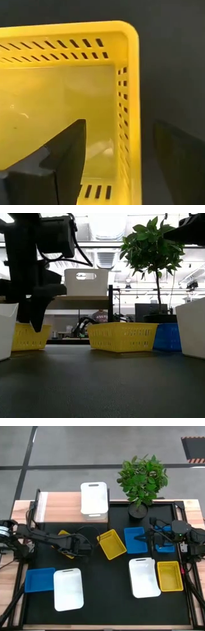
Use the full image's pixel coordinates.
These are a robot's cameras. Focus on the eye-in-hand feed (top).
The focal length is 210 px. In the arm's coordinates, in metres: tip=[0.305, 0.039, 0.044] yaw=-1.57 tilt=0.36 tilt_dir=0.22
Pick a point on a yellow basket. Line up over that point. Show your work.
Yellow basket: pixel (16, 103)
Going straight down, the gripper lands at: (120, 119)
Gap right in the image ~ -0.086 m
Gap up in the image ~ 0.009 m
Image right, in the arm's axes = (cos(yaw), sin(yaw)) = (cos(-1.57), sin(-1.57)) = (0.001, -1.000)
Image up, in the arm's axes = (-sin(yaw), cos(yaw)) = (1.000, 0.001)
Move = gap right * image right + gap up * image up = -0.086 * (0.001, -1.000) + 0.009 * (1.000, 0.001) = (0.009, 0.086) m
Target = tip + move = (0.305, 0.039) + (0.009, 0.086) = (0.314, 0.125) m
Distance to move = sqrt(0.009**2 + 0.086**2) = 0.086 m
Lined up to begin with (within 0.02 m)? 0.086 >= 0.02, so no
